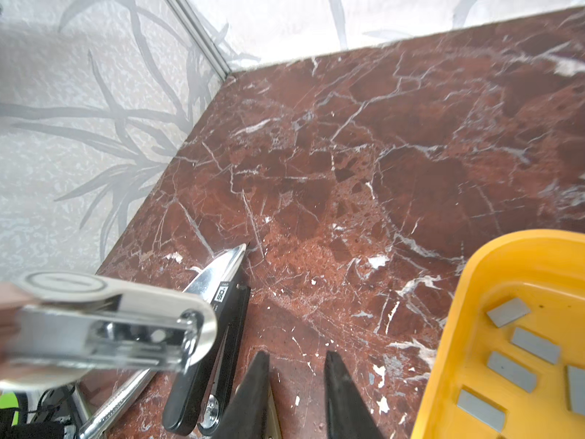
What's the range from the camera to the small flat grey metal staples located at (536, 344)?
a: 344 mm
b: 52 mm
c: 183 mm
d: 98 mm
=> c
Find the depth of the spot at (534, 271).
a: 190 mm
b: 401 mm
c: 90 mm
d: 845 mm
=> a
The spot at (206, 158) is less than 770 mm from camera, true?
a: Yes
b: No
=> a
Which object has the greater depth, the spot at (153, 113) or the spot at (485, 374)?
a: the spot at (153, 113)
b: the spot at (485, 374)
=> a
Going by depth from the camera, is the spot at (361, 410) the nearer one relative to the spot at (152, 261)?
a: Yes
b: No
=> a
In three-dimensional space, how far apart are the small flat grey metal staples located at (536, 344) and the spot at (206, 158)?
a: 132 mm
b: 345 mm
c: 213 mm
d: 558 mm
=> d
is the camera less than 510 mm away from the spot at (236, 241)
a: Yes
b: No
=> a
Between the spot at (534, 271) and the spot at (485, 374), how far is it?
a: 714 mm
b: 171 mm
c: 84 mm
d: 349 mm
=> c
